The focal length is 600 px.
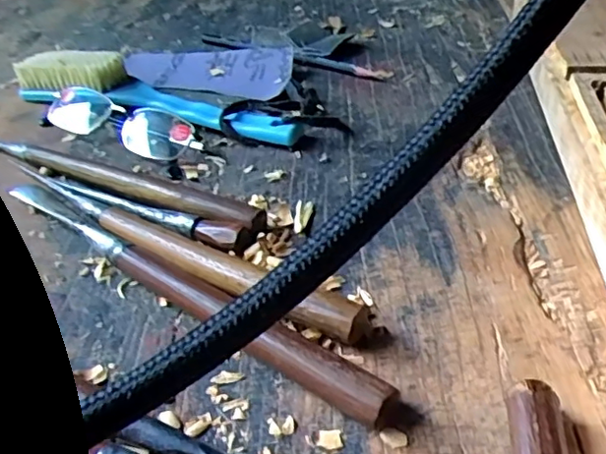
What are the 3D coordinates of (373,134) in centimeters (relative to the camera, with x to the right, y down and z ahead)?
(4.7, -6.2, 40.2)

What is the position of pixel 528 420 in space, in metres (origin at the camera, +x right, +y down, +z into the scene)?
(0.079, 0.067, 0.210)

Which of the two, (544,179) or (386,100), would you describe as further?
(386,100)

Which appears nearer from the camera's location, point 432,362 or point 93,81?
point 432,362

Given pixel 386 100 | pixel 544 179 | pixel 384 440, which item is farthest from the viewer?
pixel 386 100

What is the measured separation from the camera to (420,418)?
0.767 feet

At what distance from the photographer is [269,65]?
47.5 cm

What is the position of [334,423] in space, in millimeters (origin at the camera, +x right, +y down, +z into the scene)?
(13, 77, 235)

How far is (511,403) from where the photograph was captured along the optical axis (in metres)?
0.220

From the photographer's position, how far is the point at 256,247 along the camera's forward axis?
1.008ft

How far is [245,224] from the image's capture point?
31.4 centimetres

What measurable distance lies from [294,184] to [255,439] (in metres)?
0.170

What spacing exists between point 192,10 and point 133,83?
198 millimetres

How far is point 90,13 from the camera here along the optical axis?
0.609 m

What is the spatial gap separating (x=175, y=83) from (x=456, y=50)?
0.760 feet

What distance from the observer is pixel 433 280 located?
291 mm

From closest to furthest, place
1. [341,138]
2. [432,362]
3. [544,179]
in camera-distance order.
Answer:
[432,362]
[544,179]
[341,138]

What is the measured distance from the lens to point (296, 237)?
0.322 meters

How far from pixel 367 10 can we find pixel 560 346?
16.57 inches

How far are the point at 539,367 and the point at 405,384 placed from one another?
56mm

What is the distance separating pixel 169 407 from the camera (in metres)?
0.245

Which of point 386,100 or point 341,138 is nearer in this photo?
point 341,138

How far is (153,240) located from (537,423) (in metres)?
0.197
